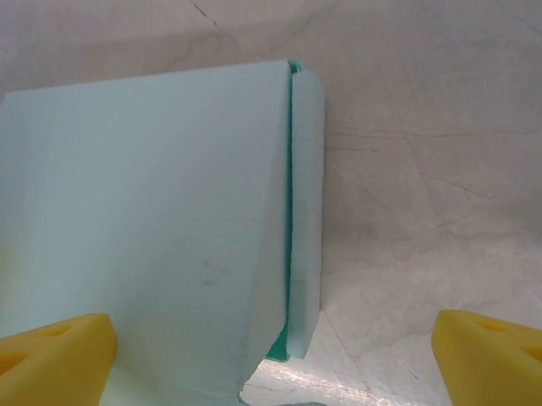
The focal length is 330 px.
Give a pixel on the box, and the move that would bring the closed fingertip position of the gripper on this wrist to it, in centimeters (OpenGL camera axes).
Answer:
(145, 212), offset (-4.2, 3.2, -1.8)

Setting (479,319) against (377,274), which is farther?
(377,274)

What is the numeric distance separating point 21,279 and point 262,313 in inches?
3.66

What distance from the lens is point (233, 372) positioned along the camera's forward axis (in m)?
0.088

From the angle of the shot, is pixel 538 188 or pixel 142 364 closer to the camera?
pixel 142 364

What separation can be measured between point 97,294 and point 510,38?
6.84 inches

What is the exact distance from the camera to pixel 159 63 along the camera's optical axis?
0.177 meters

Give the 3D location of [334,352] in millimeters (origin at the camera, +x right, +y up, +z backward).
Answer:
(32, -69, -155)

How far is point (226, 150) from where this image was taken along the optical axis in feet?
0.355

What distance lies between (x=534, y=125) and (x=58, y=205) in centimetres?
18.2

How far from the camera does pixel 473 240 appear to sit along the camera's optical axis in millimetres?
132

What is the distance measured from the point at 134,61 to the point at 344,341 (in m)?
0.182

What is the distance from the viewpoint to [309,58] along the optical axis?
0.150m

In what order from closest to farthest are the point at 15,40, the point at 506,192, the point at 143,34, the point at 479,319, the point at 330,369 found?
the point at 479,319 → the point at 506,192 → the point at 330,369 → the point at 143,34 → the point at 15,40

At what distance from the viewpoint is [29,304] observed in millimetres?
117

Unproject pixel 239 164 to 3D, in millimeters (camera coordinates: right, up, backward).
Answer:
(-9, 13, -106)

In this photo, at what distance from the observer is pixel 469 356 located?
0.077 meters

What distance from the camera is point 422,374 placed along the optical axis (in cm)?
14.2
